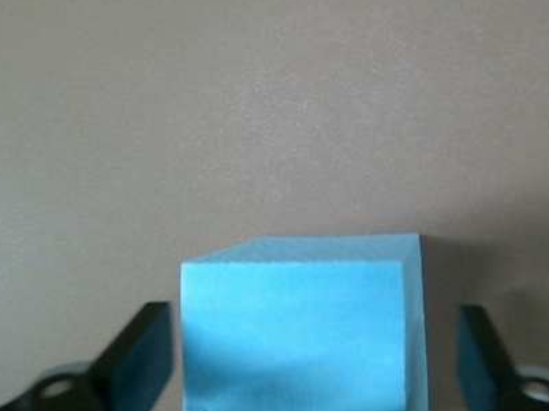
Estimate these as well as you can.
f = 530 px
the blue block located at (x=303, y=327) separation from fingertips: 4 cm.
